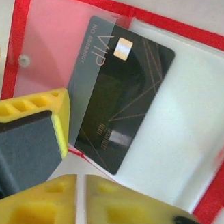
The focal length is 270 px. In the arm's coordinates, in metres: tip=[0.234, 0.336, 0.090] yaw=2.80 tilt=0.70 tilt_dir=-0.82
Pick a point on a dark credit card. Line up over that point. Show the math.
Dark credit card: at (127, 99)
Where the gripper would land: (161, 132)
Gap right in the picture ≈ -0.019 m
Gap up in the picture ≈ 0.019 m
Picture right, in the arm's axes = (cos(yaw), sin(yaw)) = (cos(2.80), sin(2.80)) = (-0.942, 0.335)
Picture up, in the arm's axes = (-sin(yaw), cos(yaw)) = (-0.335, -0.942)
Move = gap right × picture right + gap up × picture up = -0.019 × (-0.942, 0.335) + 0.019 × (-0.335, -0.942) = (0.012, -0.024) m
Target = tip + move = (0.234, 0.336) + (0.012, -0.024) = (0.246, 0.312) m
Length of the move = √(0.012² + (-0.024)²) = 0.027 m
Lined up before the move (within 0.02 m)? 0.027 ≥ 0.02, so no
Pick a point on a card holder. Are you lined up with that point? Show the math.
Card holder: at (19, 30)
Where the gripper would land: (161, 132)
Gap right in the picture ≈ -0.107 m
Gap up in the picture ≈ 0.060 m
Picture right, in the arm's axes = (cos(yaw), sin(yaw)) = (cos(2.80), sin(2.80)) = (-0.942, 0.335)
Picture up, in the arm's axes = (-sin(yaw), cos(yaw)) = (-0.335, -0.942)
Move = gap right × picture right + gap up × picture up = -0.107 × (-0.942, 0.335) + 0.060 × (-0.335, -0.942) = (0.081, -0.092) m
Target = tip + move = (0.234, 0.336) + (0.081, -0.092) = (0.315, 0.244) m
Length of the move = √(0.081² + (-0.092)²) = 0.123 m
Lined up (within 0.02 m)? 0.123 ≥ 0.02, so no
